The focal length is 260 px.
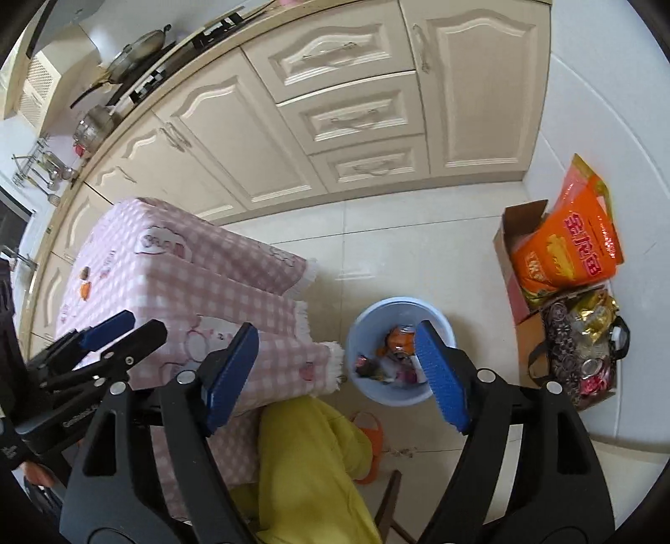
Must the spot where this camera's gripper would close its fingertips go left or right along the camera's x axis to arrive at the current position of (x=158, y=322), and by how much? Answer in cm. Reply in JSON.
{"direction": "left", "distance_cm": 11.8}

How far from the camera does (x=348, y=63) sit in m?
0.52

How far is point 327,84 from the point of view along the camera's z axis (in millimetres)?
583

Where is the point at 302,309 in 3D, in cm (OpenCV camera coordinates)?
(-5.9, 8.9, 44.3)

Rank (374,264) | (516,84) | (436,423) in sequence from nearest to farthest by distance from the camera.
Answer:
(516,84) → (436,423) → (374,264)

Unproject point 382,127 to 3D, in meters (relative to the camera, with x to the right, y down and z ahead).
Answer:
(0.139, -0.395, 0.706)

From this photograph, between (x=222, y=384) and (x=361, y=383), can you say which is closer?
(x=222, y=384)

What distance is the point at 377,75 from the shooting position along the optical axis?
54.7 cm

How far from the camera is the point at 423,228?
2.991 feet

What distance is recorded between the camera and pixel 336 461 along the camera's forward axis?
11.95 inches

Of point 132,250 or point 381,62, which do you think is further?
point 381,62

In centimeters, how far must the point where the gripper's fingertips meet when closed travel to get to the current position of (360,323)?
46.9

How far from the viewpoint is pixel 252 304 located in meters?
0.34

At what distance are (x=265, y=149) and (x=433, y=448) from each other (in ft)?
3.65

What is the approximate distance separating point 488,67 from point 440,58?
139 mm

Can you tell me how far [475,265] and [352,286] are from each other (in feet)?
1.44

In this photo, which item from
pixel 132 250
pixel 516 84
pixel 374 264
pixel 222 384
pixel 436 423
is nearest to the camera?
pixel 222 384

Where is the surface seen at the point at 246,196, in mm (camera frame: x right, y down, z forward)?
(-393, -267, 1058)

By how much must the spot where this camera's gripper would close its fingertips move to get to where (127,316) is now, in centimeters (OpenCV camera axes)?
(-18.2, 1.5, 3.6)

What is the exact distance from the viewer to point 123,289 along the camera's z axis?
0.717 feet

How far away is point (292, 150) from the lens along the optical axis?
32.12 inches

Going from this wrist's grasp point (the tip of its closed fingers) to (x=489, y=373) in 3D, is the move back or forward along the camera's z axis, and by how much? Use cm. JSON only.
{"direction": "back", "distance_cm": 5.8}

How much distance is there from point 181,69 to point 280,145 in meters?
0.43

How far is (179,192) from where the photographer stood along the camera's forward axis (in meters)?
1.02

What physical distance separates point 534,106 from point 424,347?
2.816 feet

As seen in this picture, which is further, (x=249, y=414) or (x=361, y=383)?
(x=361, y=383)
